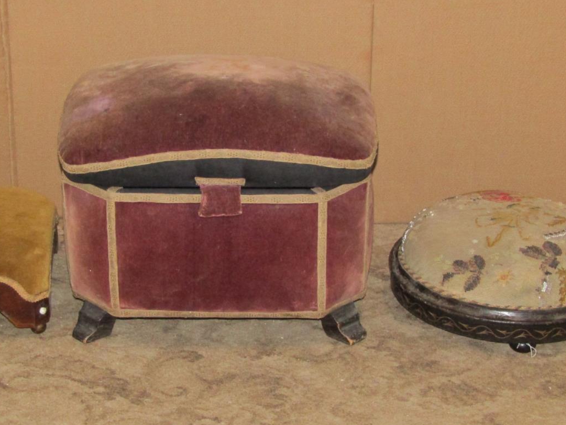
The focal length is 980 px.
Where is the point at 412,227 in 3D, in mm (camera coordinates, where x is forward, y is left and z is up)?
(2461, -322, -37)

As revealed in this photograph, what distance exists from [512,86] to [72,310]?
1372 millimetres

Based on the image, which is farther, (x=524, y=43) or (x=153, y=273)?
(x=524, y=43)

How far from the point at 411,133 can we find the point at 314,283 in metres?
0.82

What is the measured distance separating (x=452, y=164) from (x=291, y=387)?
1.05 m

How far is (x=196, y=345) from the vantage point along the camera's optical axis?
2.26 meters

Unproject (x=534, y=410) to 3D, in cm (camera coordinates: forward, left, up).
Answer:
(204, -52, -41)

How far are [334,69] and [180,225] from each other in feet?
2.06

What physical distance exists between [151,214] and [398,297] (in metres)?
0.66

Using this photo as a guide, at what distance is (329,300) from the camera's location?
2.24 m

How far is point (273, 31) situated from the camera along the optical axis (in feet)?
8.98

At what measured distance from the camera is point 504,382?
7.02 feet

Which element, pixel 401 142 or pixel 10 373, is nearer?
pixel 10 373

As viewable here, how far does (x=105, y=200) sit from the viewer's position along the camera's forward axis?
2.13 m

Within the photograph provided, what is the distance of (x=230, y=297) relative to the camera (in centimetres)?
218

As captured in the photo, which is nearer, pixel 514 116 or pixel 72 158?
pixel 72 158

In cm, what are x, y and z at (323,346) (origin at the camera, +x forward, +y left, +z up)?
(228, -9, -31)

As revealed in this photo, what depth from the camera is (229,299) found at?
7.17 feet

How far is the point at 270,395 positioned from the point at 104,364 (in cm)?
39

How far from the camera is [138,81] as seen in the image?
2.24m

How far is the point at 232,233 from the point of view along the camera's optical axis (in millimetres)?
2138
